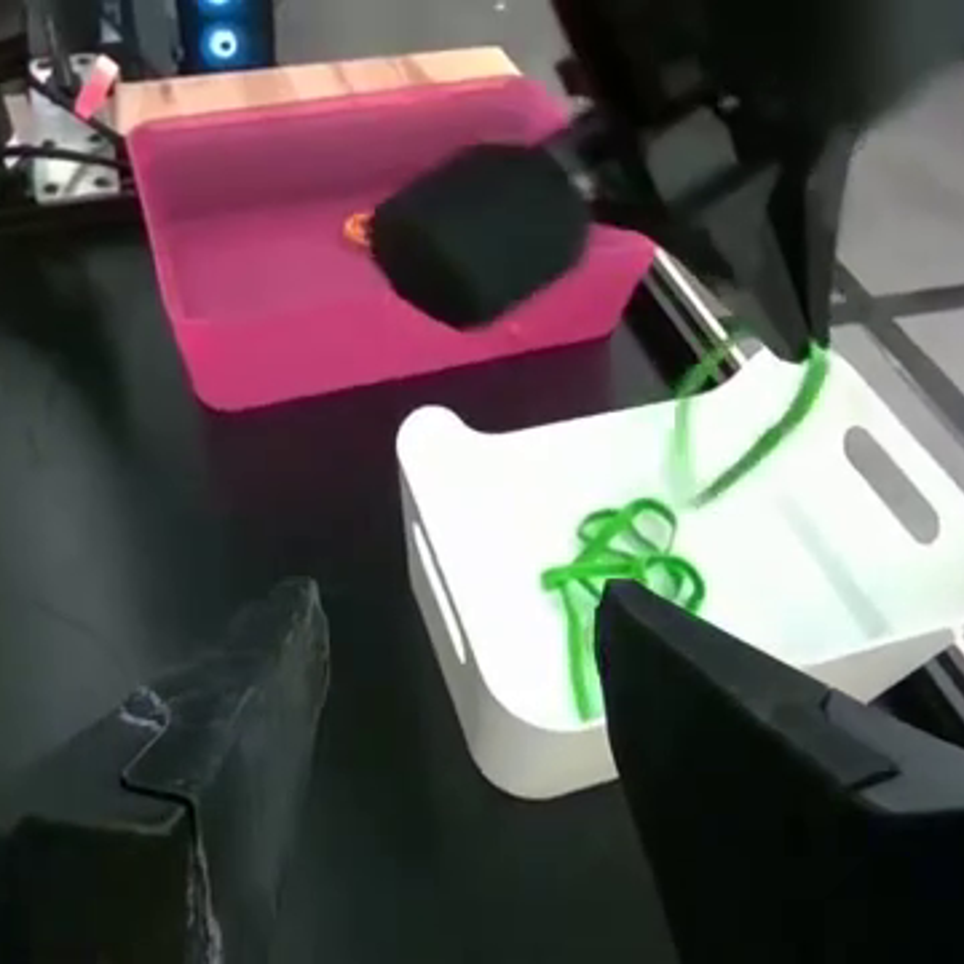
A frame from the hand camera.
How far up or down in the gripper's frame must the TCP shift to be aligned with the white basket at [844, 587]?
down 114 millimeters
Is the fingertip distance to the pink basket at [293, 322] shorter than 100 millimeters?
no
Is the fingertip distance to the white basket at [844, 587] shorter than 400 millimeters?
yes
